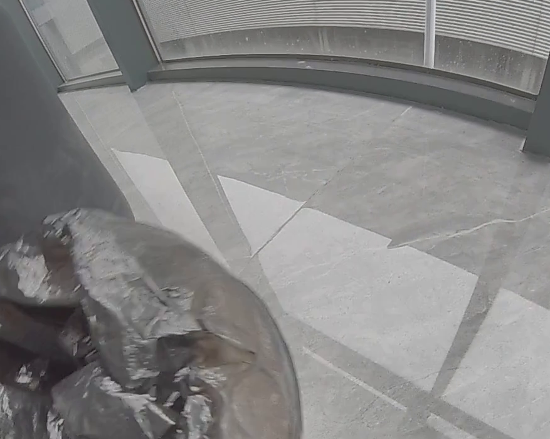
| the spot at pixel (543, 86) distance to camera | 0.45 m |
| nearer the camera, the spot at pixel (473, 145) or the spot at pixel (333, 361) | the spot at pixel (333, 361) |
| closer one (the spot at pixel (222, 81), the spot at pixel (268, 180)) | the spot at pixel (268, 180) |
| farther item, the spot at pixel (209, 52) vs the spot at pixel (380, 269) | the spot at pixel (209, 52) |
